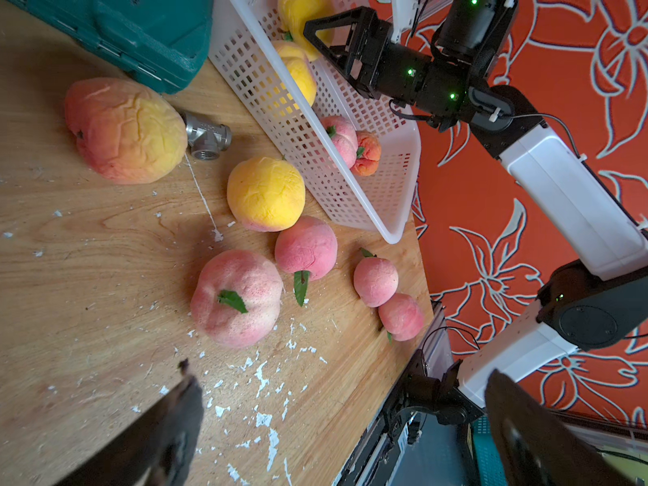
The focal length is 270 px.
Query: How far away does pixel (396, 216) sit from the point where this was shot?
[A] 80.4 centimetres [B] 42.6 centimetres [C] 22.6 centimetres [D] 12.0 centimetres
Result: B
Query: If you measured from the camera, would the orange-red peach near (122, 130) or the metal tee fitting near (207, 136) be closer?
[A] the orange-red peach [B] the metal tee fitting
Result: A
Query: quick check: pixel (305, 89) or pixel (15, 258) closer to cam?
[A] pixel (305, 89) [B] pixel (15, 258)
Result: B
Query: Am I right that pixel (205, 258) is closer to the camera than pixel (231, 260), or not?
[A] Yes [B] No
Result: B
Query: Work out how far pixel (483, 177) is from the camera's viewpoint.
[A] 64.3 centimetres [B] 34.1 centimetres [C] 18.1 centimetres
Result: A
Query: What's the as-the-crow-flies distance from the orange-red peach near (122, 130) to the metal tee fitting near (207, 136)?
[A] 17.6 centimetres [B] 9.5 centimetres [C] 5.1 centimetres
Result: B
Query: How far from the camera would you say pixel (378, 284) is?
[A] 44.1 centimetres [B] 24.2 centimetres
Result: A
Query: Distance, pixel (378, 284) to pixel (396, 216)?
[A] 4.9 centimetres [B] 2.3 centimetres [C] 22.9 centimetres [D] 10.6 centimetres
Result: D
